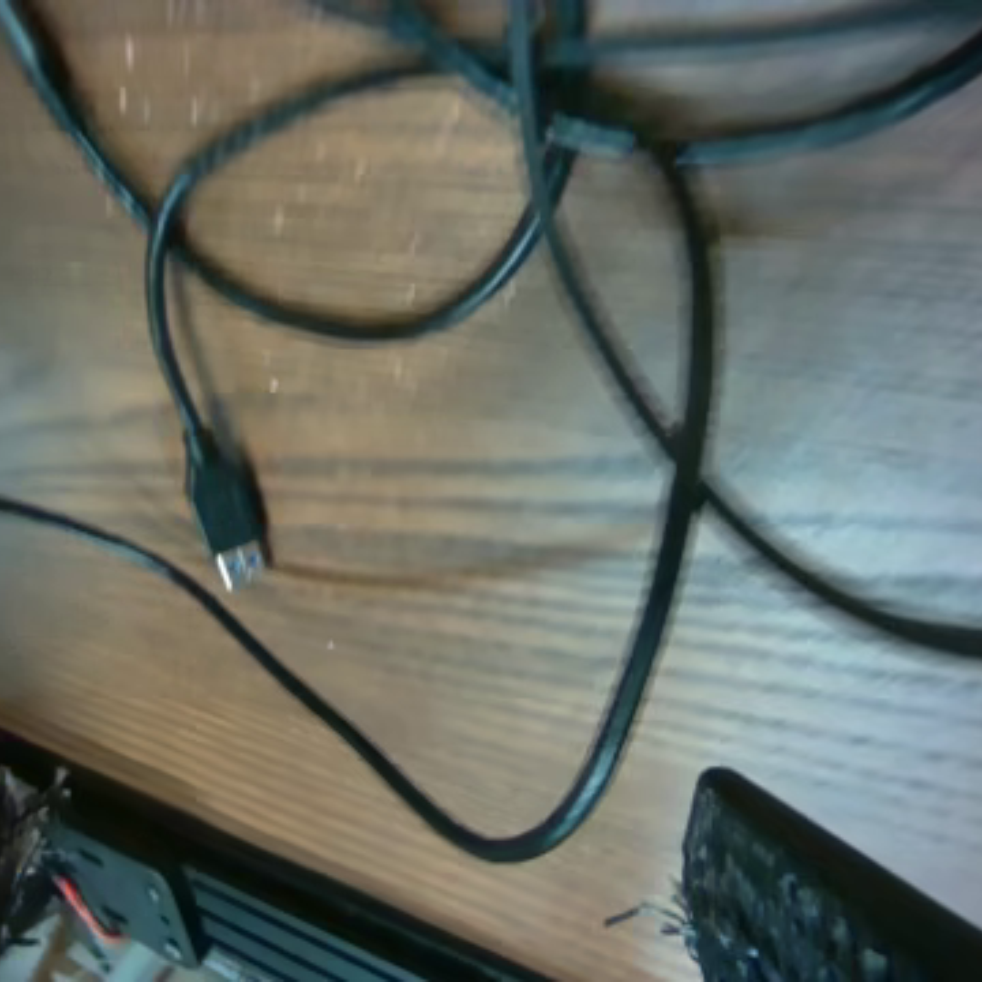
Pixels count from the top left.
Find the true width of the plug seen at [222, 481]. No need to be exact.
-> 19 millimeters
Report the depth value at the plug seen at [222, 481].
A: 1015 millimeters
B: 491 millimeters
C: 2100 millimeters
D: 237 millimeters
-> D: 237 millimeters
